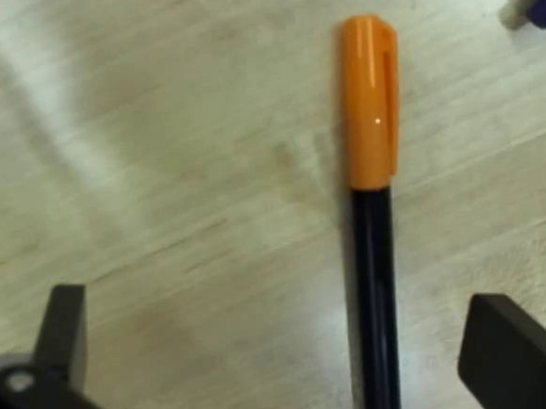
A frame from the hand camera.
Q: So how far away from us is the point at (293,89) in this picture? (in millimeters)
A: 179
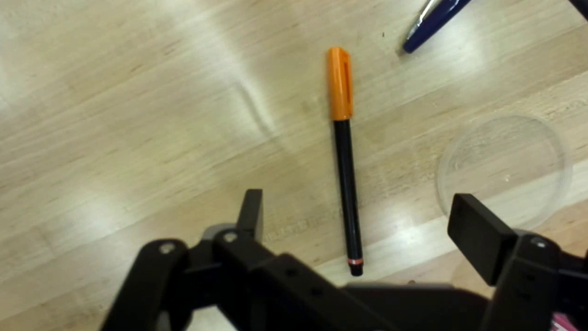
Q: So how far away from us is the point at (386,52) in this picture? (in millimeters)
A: 201
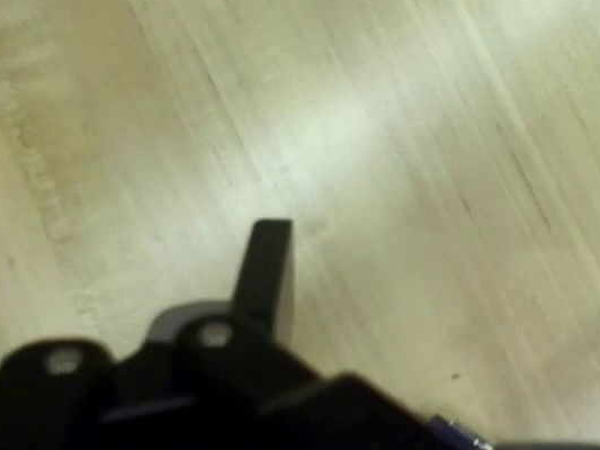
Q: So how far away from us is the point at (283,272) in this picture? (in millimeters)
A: 134
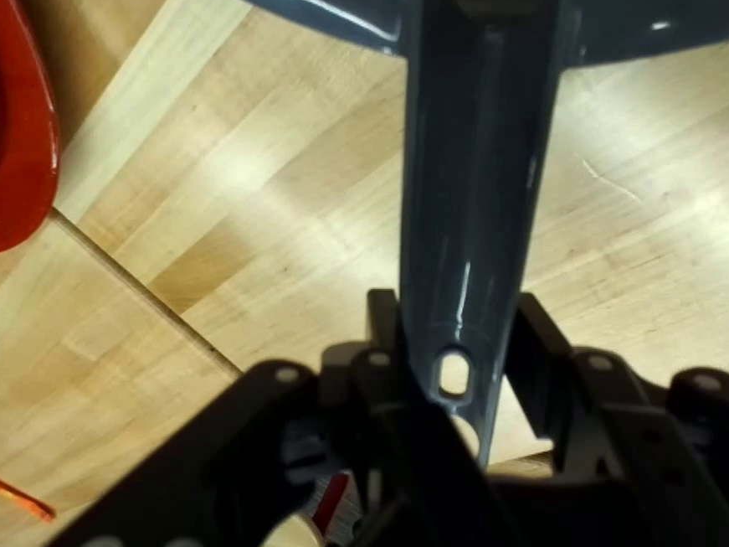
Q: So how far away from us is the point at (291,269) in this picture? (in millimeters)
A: 307
